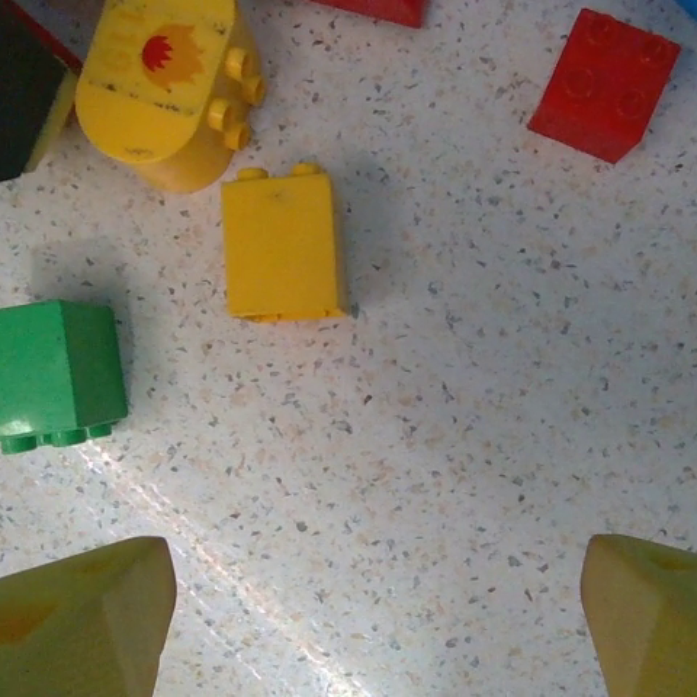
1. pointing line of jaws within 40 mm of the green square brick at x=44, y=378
no
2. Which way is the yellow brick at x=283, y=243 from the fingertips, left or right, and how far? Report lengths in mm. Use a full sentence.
The left/right displacement of the yellow brick at x=283, y=243 relative to the tool tip is 25 mm to the left.
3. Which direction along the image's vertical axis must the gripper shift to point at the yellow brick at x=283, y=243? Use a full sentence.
In my own camera frame, to point at the yellow brick at x=283, y=243 I have to go up.
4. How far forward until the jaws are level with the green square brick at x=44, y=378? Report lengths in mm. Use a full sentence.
For the fingertips to be even with the green square brick at x=44, y=378, the arm must advance 75 mm.
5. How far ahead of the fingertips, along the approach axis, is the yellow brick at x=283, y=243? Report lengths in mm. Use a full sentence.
Projected onto the approach axis, the distance from the fingertips to the yellow brick at x=283, y=243 comes to 88 mm.
